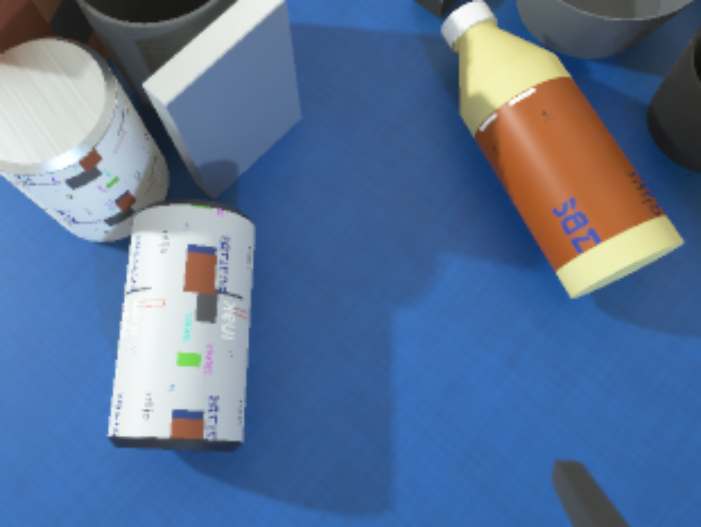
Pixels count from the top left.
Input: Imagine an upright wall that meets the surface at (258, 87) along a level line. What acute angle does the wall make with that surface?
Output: approximately 0°
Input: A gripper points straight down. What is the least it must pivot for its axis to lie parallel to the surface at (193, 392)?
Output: approximately 66°
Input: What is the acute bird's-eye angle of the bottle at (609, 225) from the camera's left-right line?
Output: approximately 65°
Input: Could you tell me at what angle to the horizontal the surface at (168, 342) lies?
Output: approximately 0°
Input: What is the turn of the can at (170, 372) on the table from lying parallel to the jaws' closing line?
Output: approximately 87°
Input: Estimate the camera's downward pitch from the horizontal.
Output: approximately 74°
